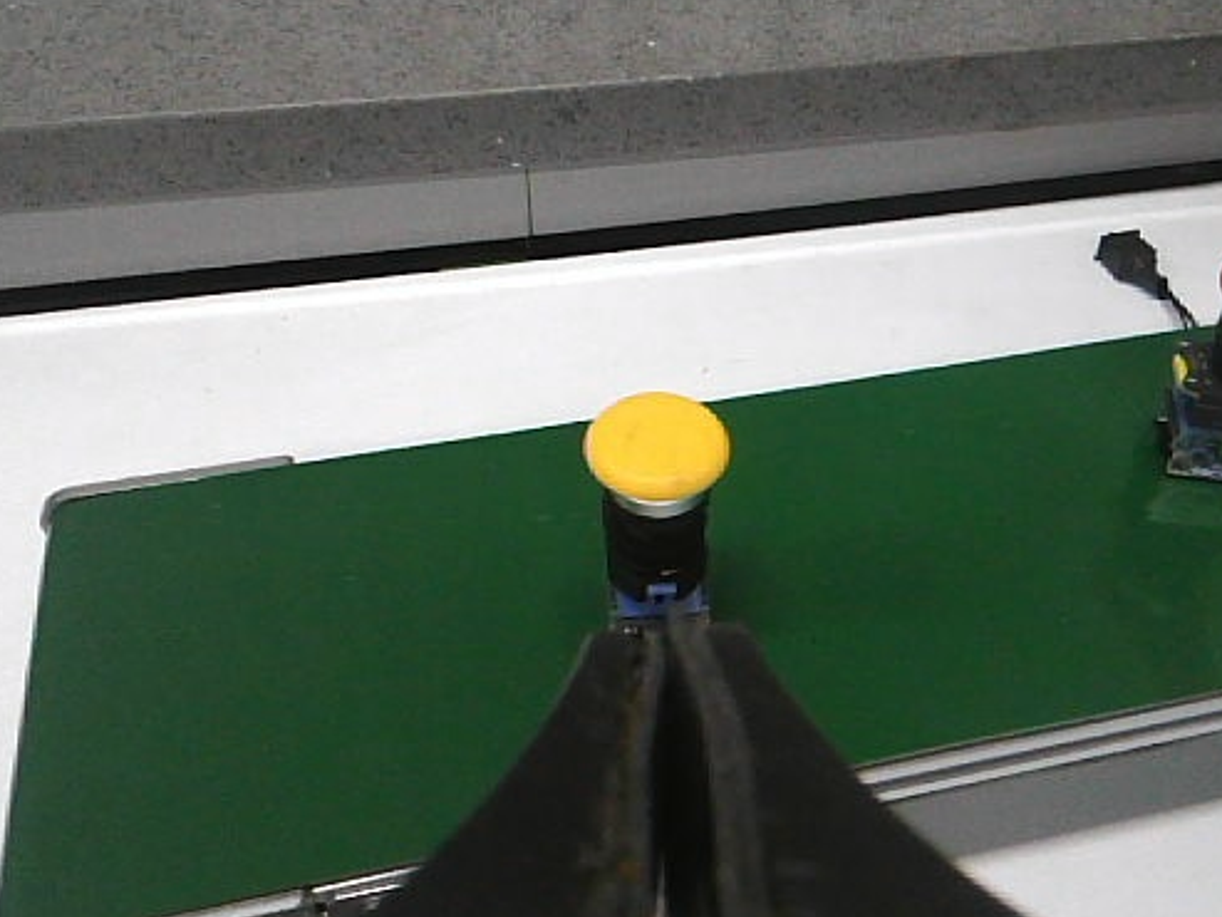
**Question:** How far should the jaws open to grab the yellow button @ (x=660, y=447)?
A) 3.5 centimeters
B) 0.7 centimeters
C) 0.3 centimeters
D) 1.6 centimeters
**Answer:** A

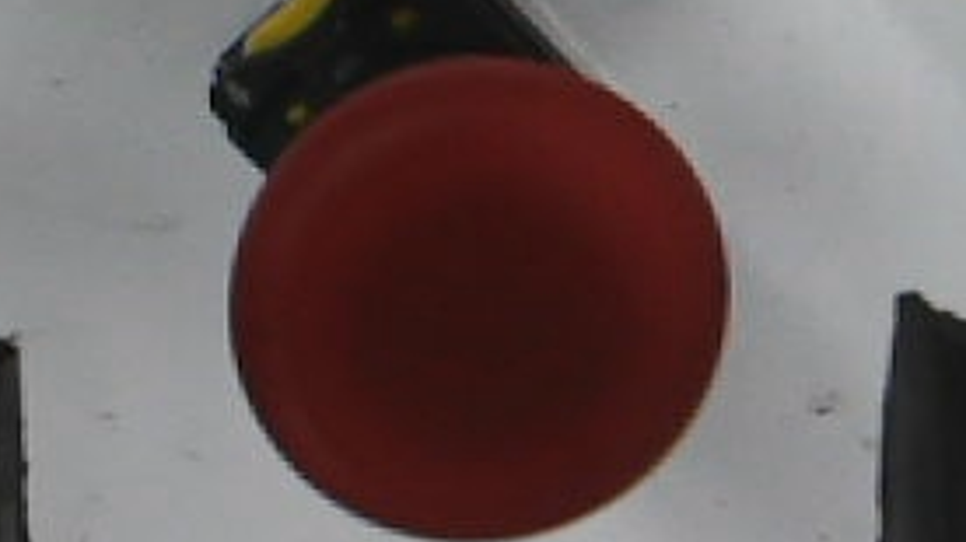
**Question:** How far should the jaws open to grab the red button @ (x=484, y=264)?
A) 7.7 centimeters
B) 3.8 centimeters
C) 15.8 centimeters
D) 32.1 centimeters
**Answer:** B

